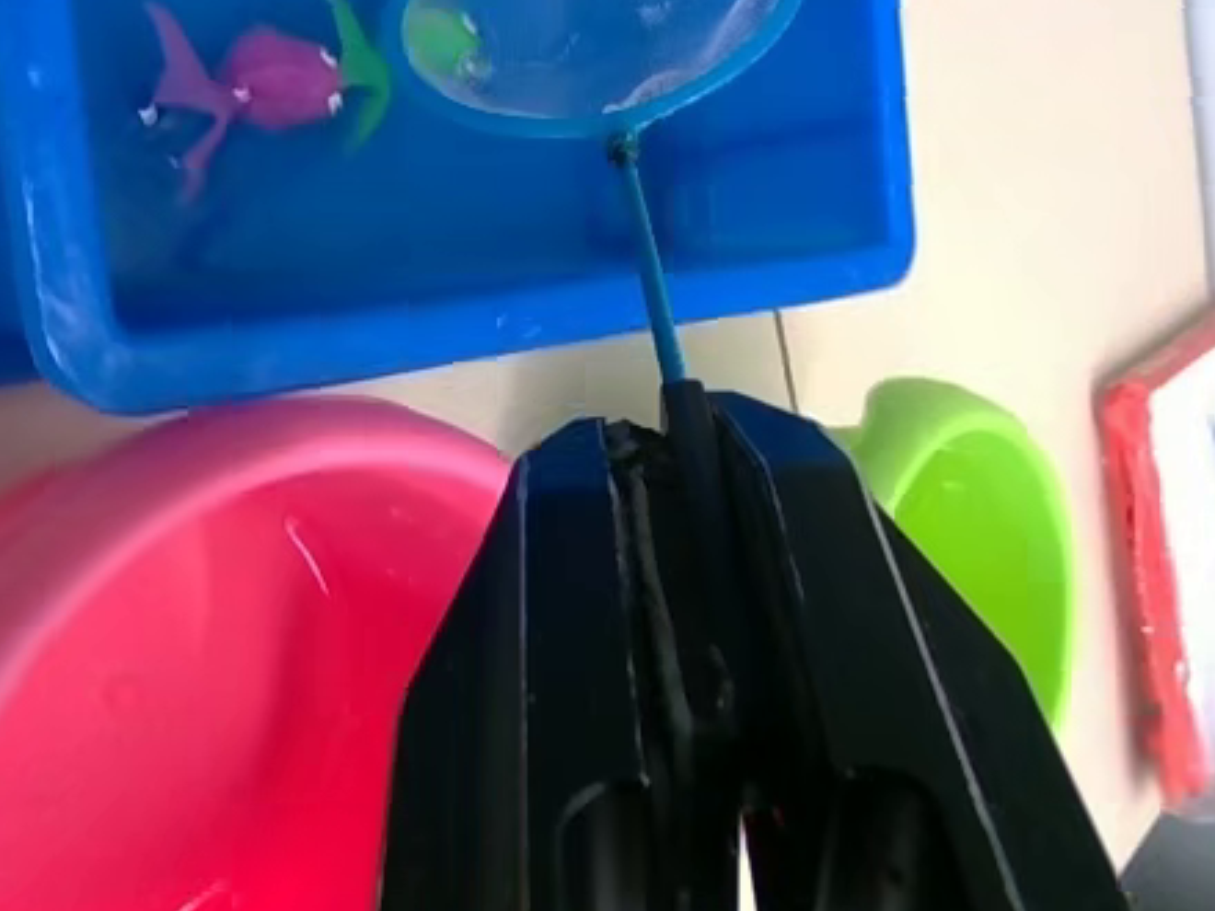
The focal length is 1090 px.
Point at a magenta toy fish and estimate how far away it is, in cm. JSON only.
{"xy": [283, 81], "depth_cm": 20.5}
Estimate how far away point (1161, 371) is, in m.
0.517
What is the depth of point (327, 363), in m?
0.150
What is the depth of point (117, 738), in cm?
19.2
